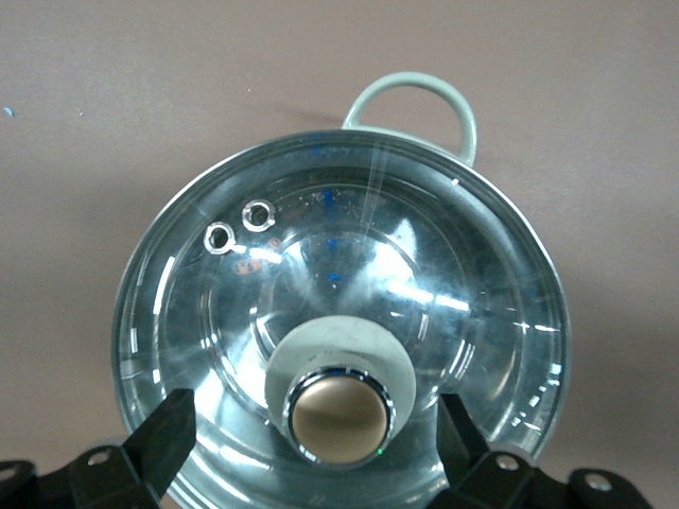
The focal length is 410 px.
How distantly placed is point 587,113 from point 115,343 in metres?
0.375

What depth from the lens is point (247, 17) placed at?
0.314m

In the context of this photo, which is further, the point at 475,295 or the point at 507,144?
the point at 507,144

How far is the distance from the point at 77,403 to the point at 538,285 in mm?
380

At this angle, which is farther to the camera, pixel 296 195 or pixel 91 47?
pixel 91 47

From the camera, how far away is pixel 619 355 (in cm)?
36.2

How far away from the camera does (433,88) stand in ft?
0.696

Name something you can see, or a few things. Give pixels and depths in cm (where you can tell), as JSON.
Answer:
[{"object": "lid", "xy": [340, 287]}, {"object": "knob", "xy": [340, 418], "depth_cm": 16.2}]

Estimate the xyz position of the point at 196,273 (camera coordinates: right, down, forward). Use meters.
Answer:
(-0.081, 0.008, 0.227)

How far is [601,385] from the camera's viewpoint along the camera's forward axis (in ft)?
1.200

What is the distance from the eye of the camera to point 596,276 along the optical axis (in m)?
0.352

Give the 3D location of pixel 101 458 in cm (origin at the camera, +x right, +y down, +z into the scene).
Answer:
(-6.1, 5.0, 10.3)

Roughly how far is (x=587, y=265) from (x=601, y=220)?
0.131ft

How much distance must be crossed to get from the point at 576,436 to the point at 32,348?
0.487 meters

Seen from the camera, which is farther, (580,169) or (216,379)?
(580,169)

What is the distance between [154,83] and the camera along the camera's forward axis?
319mm

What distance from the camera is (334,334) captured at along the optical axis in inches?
7.15

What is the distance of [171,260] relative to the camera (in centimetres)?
21.4
